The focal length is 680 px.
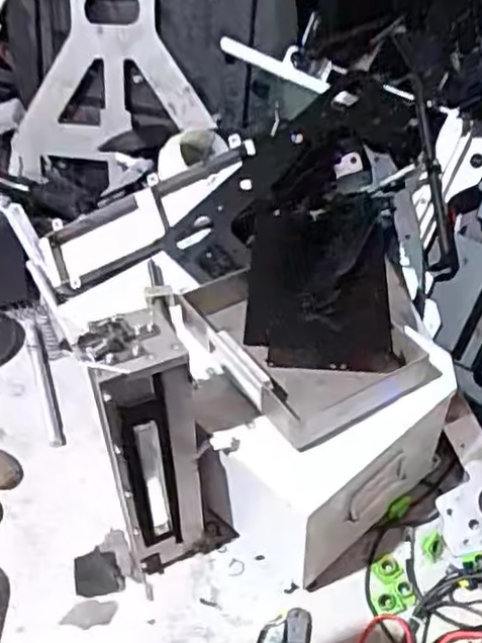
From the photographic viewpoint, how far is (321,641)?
2.443 feet

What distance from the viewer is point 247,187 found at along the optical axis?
3.240 feet

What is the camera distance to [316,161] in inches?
38.52

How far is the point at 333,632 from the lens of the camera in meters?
0.752

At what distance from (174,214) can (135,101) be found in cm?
30.3

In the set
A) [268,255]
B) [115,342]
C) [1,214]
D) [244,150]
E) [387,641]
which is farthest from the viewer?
[1,214]

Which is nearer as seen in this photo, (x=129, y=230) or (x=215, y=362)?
(x=215, y=362)

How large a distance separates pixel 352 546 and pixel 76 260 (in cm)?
58.0

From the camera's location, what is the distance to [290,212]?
0.967 m

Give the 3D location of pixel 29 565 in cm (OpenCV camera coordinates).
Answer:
(-27.0, 31.2, 86.6)

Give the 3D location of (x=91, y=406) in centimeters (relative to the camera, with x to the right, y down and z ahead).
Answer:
(-22.4, 13.5, 107.3)

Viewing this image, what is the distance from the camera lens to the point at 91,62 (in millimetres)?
1325

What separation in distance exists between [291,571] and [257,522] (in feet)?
0.265

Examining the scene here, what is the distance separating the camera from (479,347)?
0.961 m

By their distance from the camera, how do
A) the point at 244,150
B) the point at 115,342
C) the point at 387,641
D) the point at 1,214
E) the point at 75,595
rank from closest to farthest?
the point at 115,342
the point at 387,641
the point at 75,595
the point at 244,150
the point at 1,214

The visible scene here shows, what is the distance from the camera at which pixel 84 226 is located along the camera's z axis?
1.070m

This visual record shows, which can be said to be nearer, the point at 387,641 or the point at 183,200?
the point at 387,641

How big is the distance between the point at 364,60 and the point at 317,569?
76.4 cm

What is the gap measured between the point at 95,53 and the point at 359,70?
47.7 centimetres

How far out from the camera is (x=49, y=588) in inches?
33.01

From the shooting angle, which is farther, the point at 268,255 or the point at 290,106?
the point at 290,106

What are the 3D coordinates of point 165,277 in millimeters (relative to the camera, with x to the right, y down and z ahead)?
(-94, -49, 944)

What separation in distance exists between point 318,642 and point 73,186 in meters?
0.942
